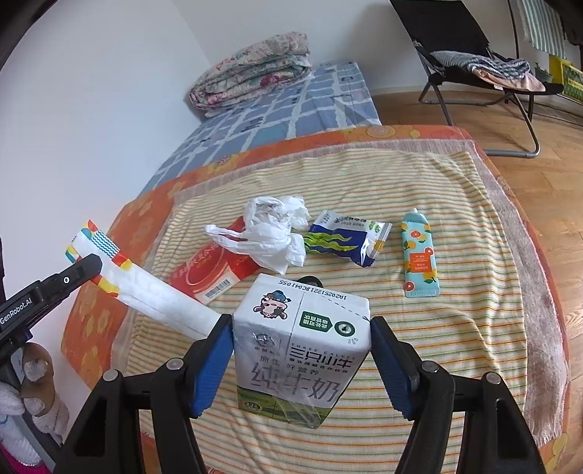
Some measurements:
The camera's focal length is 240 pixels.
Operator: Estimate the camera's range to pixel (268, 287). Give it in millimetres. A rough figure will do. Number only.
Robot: 120
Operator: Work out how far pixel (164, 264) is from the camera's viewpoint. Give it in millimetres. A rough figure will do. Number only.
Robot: 384
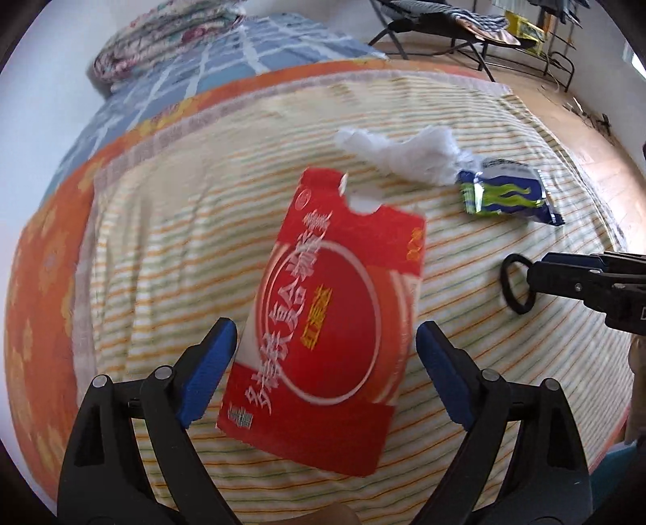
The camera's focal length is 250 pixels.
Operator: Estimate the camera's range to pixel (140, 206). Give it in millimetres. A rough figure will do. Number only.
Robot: 176
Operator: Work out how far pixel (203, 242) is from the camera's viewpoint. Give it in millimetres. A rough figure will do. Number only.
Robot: 155
